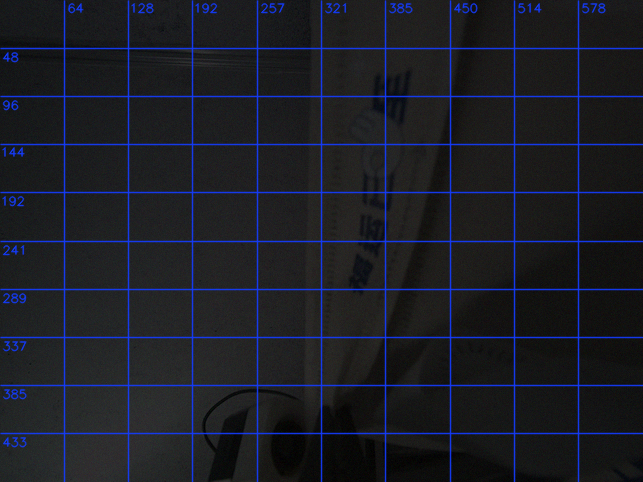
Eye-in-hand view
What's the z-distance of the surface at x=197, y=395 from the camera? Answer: 22.7 inches
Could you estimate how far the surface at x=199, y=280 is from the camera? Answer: 23.6 inches
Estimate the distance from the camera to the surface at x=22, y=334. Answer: 22.4 inches
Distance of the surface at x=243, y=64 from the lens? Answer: 24.6 inches
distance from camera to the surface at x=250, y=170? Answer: 24.8 inches
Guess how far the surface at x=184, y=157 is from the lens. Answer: 24.5 inches
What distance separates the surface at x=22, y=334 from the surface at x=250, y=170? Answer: 21.7 inches
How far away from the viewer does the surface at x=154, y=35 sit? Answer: 23.3 inches
